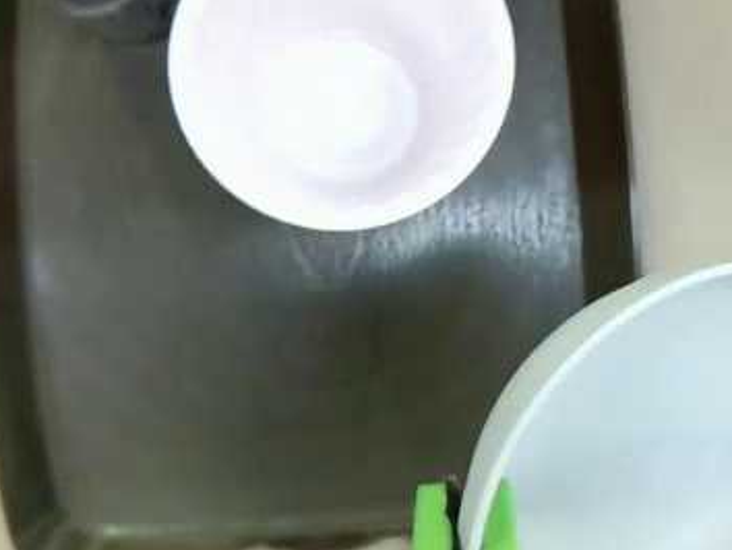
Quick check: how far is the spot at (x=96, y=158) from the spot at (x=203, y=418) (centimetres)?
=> 12.4 cm.
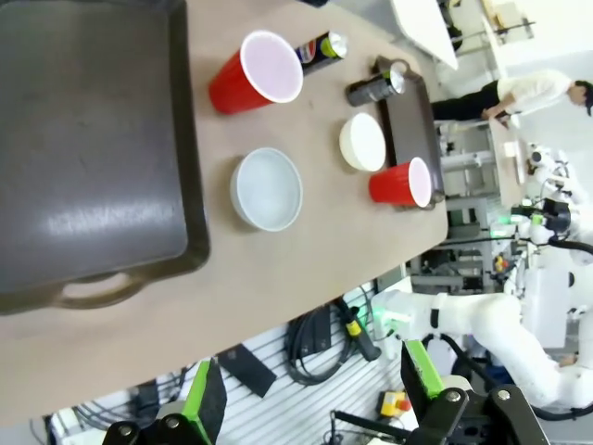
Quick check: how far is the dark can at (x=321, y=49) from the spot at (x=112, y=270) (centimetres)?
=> 44.0 cm.
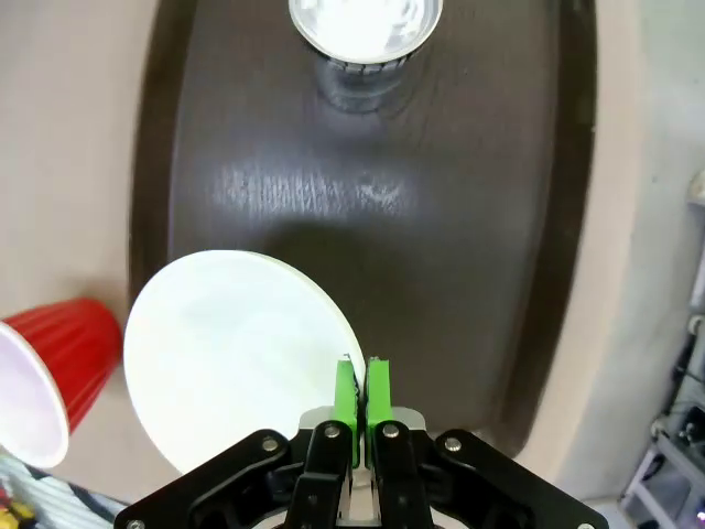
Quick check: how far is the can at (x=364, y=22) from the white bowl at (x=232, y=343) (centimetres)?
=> 15.2 cm.
